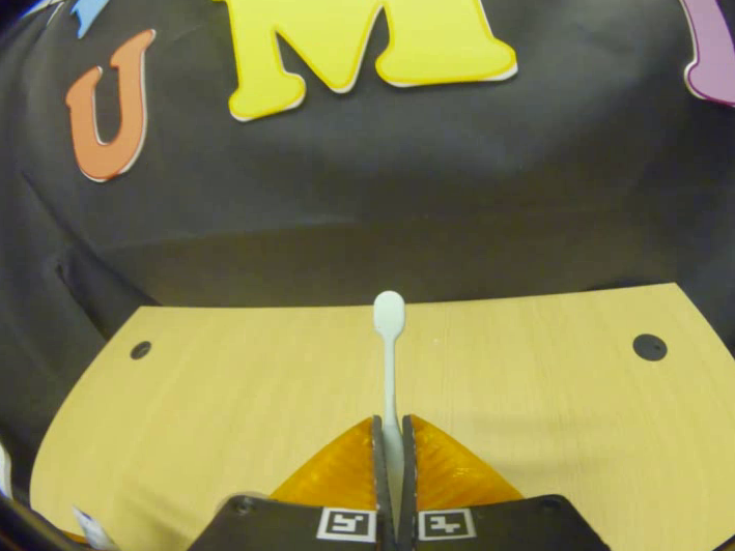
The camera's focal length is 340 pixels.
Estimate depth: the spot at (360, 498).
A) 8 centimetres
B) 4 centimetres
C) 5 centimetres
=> A)
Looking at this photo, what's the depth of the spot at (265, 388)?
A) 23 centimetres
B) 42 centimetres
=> B)
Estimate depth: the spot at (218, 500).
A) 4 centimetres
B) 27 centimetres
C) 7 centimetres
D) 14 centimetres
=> B)
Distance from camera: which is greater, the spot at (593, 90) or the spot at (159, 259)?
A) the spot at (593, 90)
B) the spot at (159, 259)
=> B)
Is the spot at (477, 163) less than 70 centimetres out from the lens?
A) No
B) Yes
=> B)
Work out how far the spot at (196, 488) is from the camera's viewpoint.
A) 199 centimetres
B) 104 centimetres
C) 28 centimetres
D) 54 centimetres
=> C)
